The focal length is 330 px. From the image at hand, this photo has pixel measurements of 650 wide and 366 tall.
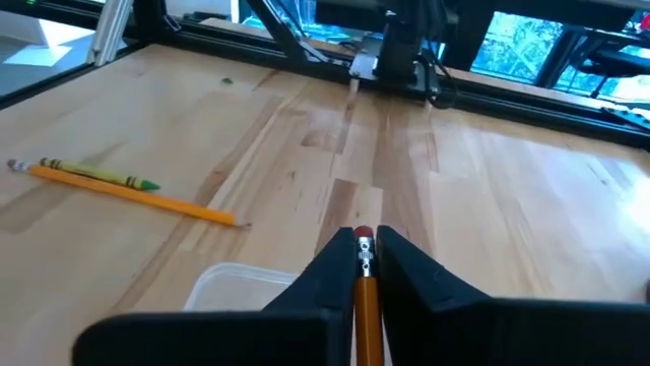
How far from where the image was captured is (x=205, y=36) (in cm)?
50.2

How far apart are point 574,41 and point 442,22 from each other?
236.4 cm

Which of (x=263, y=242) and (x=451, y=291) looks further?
(x=263, y=242)

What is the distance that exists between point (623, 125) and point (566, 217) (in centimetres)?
27.5

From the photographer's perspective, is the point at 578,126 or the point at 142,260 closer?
the point at 142,260

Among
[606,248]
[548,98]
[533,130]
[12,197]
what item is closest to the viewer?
[12,197]

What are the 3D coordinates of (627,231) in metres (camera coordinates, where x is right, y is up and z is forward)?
(0.271, -0.042, 0.301)

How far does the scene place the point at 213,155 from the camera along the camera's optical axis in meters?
0.299

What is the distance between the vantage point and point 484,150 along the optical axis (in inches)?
14.92

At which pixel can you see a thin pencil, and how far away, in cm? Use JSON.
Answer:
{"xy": [363, 272], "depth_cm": 8.9}

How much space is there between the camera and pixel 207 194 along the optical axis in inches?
10.14

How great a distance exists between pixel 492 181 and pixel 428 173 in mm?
67

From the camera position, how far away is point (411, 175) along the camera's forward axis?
321 millimetres

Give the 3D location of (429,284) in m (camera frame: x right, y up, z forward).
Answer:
(0.020, -0.020, 0.066)

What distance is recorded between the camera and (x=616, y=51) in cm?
234.3

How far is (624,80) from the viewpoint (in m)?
2.628

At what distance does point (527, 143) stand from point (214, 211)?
1.244ft

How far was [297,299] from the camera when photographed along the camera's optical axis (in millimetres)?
62
